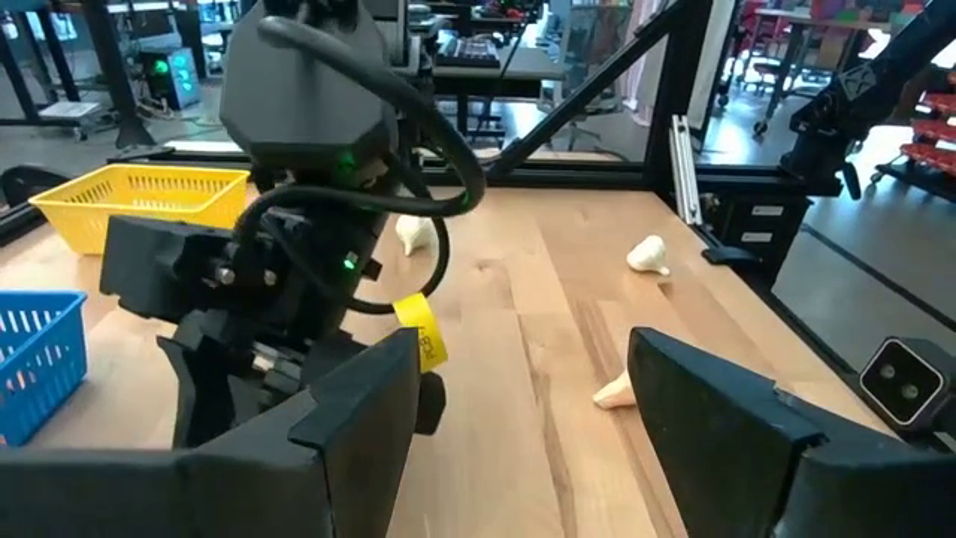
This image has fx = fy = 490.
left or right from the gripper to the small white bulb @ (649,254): right
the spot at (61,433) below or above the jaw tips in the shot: below
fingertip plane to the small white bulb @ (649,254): 35.7 cm
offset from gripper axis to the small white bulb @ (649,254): right by 15.3 cm / down by 8.9 cm
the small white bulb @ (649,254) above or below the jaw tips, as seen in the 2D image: above
